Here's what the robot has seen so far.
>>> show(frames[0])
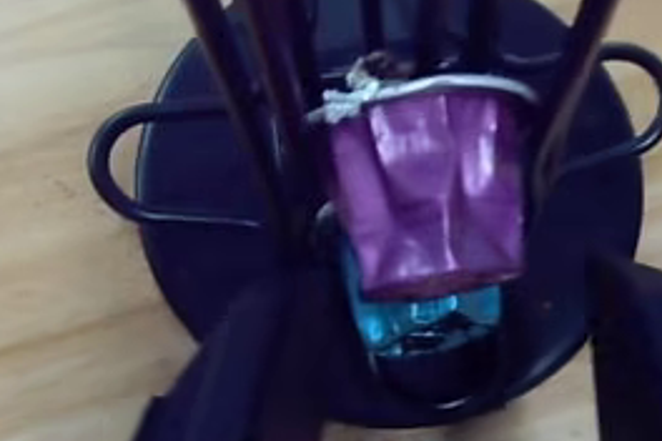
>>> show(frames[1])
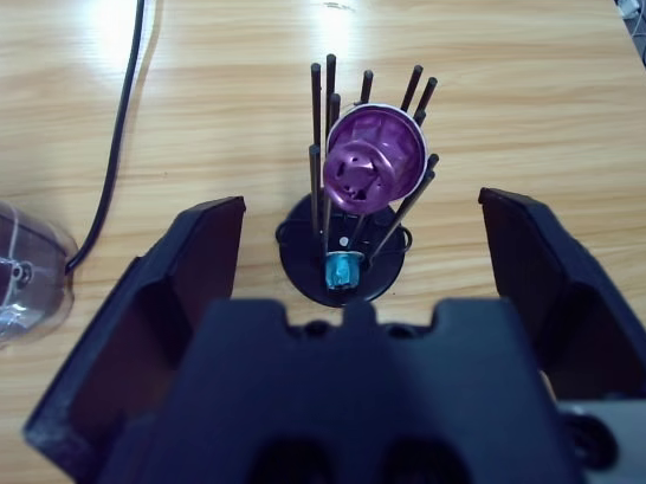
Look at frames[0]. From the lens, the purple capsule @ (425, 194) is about 9.7 centimeters away.
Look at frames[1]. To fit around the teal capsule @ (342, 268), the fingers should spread 2.4 centimeters.
